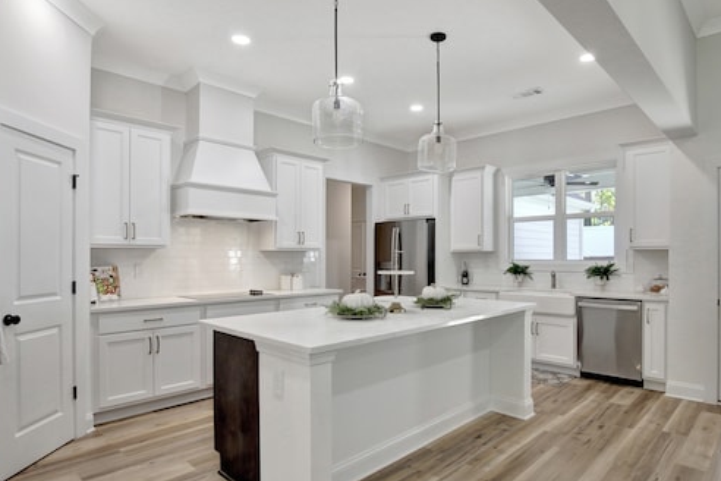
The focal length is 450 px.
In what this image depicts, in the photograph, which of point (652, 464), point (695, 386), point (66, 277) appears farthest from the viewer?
point (695, 386)

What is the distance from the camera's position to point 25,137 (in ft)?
9.43

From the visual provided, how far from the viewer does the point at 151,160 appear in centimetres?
408

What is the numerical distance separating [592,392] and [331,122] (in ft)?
11.5

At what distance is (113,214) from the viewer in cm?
385

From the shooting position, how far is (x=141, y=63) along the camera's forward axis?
13.5ft

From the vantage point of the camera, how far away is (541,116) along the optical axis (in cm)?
542

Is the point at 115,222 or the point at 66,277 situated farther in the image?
the point at 115,222

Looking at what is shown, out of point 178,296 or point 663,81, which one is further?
point 178,296

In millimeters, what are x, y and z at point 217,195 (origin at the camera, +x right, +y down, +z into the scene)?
(-1325, -410, 4293)

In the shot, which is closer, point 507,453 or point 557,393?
point 507,453

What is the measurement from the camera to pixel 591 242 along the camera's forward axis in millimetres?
5133

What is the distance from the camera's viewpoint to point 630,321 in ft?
14.1

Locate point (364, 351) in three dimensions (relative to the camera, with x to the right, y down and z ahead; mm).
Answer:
(26, 640, 2563)

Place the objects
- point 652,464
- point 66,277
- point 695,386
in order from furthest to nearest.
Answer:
point 695,386 > point 66,277 > point 652,464

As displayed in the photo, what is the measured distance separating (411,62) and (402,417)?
9.78 feet

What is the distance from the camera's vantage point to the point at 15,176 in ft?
9.20

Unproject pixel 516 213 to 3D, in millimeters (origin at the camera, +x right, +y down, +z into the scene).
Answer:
(2061, -350, 5813)

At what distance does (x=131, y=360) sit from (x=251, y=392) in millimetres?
1764

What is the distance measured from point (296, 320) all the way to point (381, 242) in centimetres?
382

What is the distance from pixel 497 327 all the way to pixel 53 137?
11.4 feet

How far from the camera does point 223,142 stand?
4485 millimetres

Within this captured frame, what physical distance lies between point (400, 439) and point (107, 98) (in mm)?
3731
